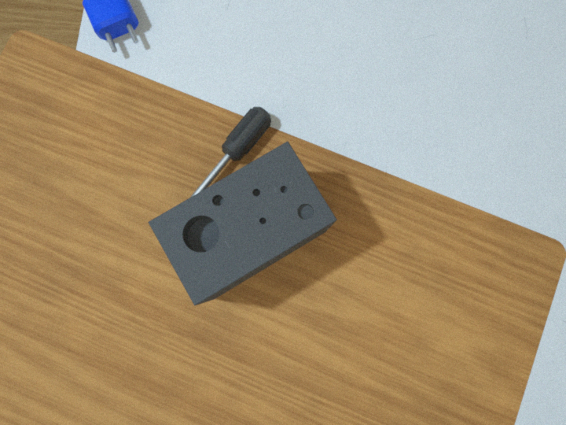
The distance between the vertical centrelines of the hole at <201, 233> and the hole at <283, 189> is 6 cm.
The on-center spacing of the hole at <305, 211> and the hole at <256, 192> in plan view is 3 cm.
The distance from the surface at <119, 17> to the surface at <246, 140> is 15 cm.
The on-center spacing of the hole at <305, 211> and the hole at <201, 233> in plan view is 7 cm.
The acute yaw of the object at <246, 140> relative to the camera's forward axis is 38 deg.
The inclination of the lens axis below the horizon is 81 deg.
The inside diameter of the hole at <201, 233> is 2 cm.
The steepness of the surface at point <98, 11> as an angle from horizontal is 1 deg.
